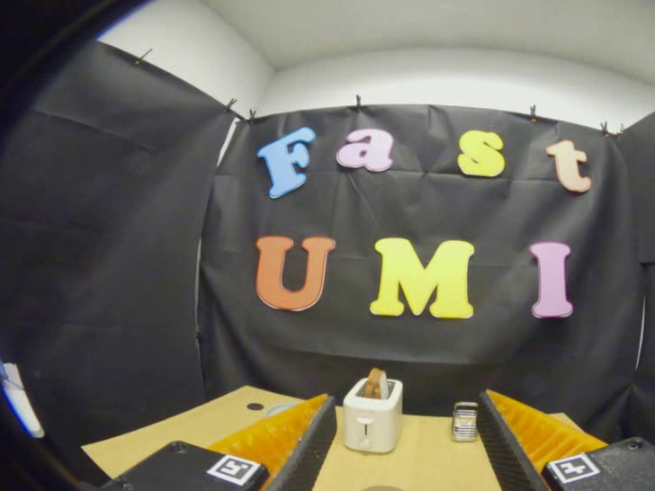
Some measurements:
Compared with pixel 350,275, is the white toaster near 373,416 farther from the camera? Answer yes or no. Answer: No.
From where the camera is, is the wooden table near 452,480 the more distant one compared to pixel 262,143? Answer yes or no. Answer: No.
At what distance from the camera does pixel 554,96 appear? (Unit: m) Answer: About 0.994 meters.
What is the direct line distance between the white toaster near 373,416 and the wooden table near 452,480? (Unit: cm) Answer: About 23.6 centimeters.
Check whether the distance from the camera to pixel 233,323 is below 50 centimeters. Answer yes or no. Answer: No.
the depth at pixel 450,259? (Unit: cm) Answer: About 90.5 centimeters.
